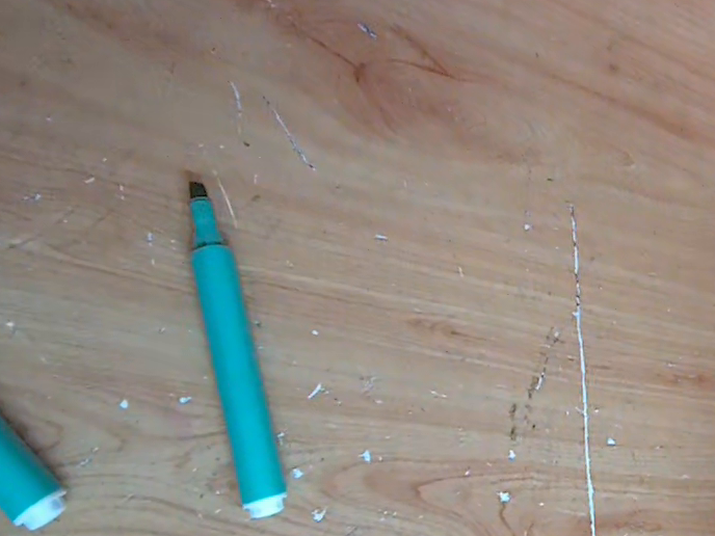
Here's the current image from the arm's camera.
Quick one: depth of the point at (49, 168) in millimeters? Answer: 321
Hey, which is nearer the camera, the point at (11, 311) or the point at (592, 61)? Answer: point at (11, 311)
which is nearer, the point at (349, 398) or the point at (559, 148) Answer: point at (349, 398)
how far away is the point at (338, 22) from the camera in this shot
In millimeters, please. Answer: 363
